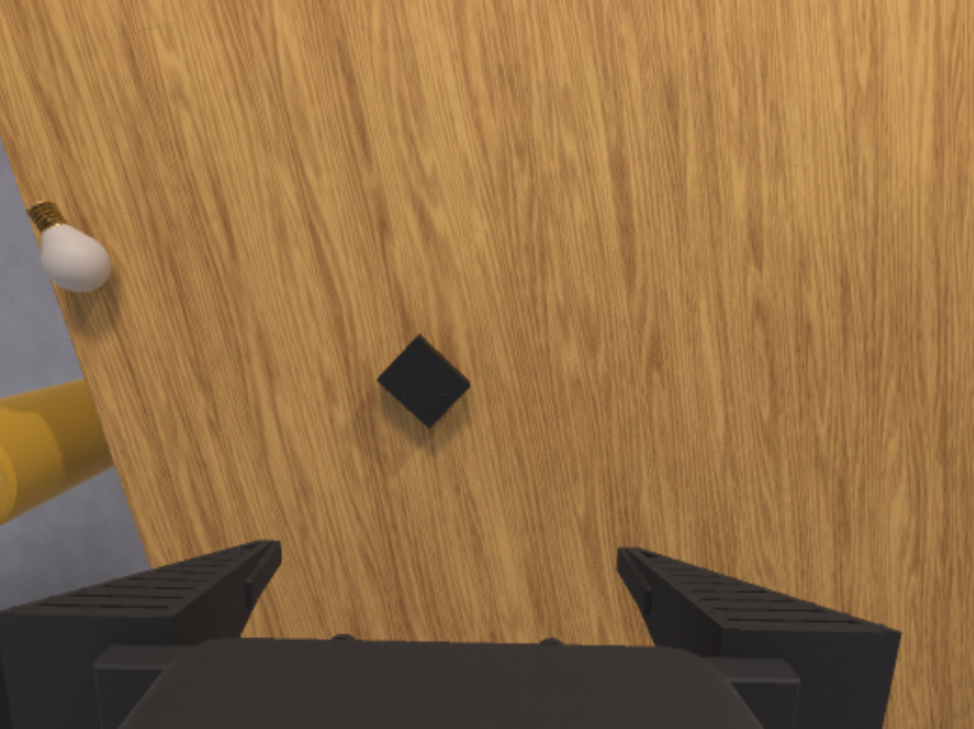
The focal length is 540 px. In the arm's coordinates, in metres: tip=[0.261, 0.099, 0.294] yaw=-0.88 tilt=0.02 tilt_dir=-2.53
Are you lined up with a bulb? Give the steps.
Bulb: pixel (68, 250)
Spot straight below the gripper: (452, 398)
Gap right in the image: about -0.236 m
Gap up in the image: about 0.088 m
Image right, in the arm's axes = (cos(yaw), sin(yaw)) = (cos(-0.88), sin(-0.88)) = (0.637, -0.771)
Image up, in the arm's axes = (-sin(yaw), cos(yaw)) = (0.771, 0.637)
Move = gap right * image right + gap up * image up = -0.236 * (0.637, -0.771) + 0.088 * (0.771, 0.637) = (-0.082, 0.238) m
New position = tip + move = (0.261, 0.099) + (-0.082, 0.238) = (0.179, 0.337) m
Length of the move = sqrt((-0.082)^2 + 0.238^2) = 0.252 m
Lined up (within 0.02 m)? 0.252 >= 0.02, so no
